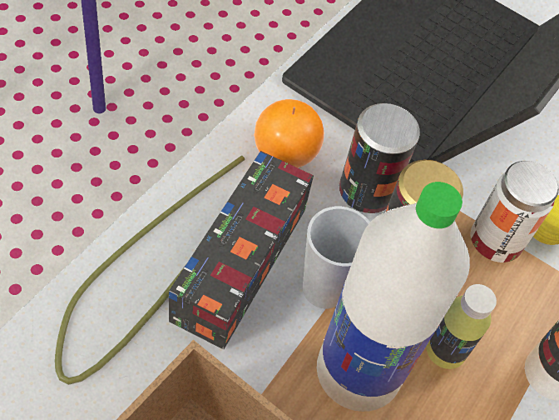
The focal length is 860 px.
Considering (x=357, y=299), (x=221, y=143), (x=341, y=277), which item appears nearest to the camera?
(x=357, y=299)

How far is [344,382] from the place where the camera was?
803 millimetres

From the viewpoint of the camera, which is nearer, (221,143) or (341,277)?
(341,277)

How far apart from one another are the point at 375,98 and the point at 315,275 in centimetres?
30.1

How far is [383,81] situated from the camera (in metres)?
1.070

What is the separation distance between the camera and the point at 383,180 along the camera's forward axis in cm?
91.4

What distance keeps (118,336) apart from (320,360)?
203 mm

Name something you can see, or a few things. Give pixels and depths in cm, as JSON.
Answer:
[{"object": "jar", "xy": [514, 211], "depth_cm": 87.3}, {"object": "box", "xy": [239, 250], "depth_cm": 84.7}, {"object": "cup", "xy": [335, 245], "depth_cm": 88.5}, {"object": "can", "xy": [378, 157], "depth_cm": 88.2}]

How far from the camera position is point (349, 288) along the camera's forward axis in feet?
2.321

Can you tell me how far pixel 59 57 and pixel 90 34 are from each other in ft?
1.002

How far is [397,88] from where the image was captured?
106.6 centimetres

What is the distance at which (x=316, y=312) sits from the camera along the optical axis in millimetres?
898

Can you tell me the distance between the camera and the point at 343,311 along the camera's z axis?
0.735 metres

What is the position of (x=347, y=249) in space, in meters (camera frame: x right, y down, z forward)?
(0.070, 0.041, 0.882)

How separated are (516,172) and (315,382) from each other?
0.296m

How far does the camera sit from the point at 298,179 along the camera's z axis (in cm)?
90.2

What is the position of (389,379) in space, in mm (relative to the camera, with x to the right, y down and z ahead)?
(100, 154, 777)
